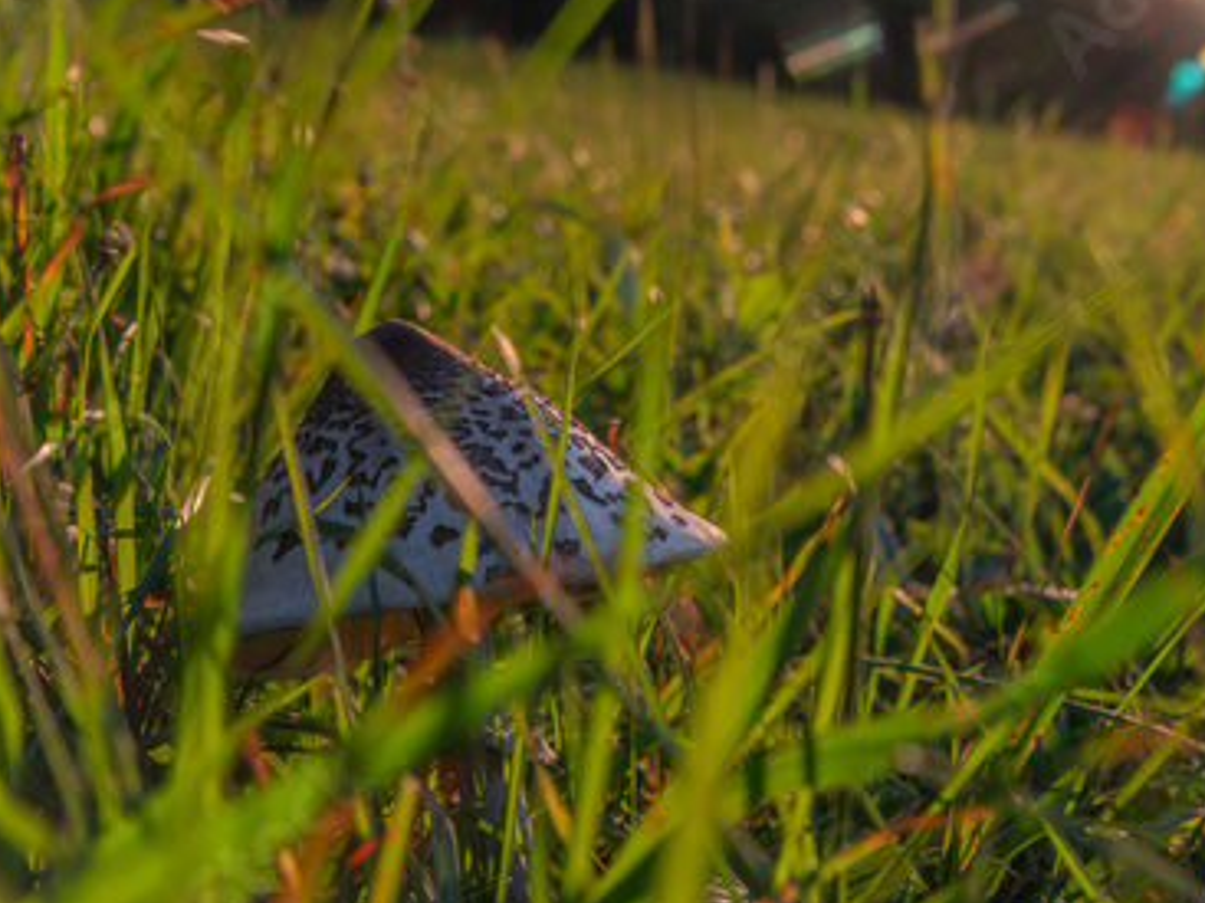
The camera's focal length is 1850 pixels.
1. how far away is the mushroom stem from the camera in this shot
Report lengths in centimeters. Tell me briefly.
It's about 42.6 cm away.
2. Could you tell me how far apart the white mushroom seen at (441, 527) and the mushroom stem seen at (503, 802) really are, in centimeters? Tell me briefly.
About 7.3 cm apart.
